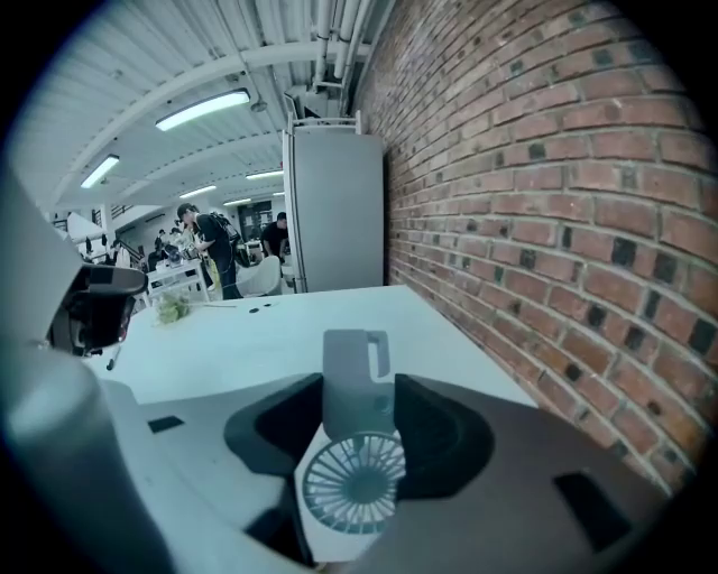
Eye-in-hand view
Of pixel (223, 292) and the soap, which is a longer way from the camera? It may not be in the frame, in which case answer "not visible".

not visible

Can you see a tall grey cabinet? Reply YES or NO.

YES

